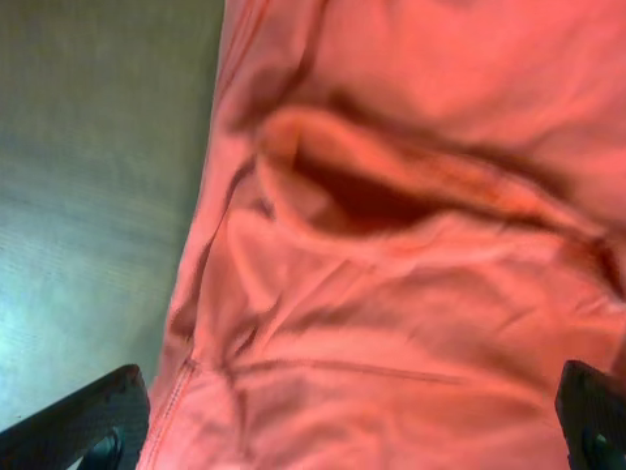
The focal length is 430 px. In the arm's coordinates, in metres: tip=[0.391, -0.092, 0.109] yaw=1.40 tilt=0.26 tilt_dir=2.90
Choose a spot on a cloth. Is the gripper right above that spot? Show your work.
Cloth: pixel (483, 213)
Going straight down, the gripper lands at: (349, 261)
Offset right in the image ~ 0.060 m
Offset up in the image ~ 0.025 m
Image right, in the arm's axes = (cos(yaw), sin(yaw)) = (cos(1.40), sin(1.40)) = (0.170, 0.985)
Image up, in the arm's axes = (-sin(yaw), cos(yaw)) = (-0.985, 0.170)
Move = offset right * image right + offset up * image up = 0.060 * (0.170, 0.985) + 0.025 * (-0.985, 0.170) = (-0.014, 0.063) m
New position = tip + move = (0.391, -0.092) + (-0.014, 0.063) = (0.377, -0.029) m
Distance to move = sqrt((-0.014)**2 + 0.063**2) = 0.065 m
Lined up (within 0.02 m)? 0.065 >= 0.02, so no
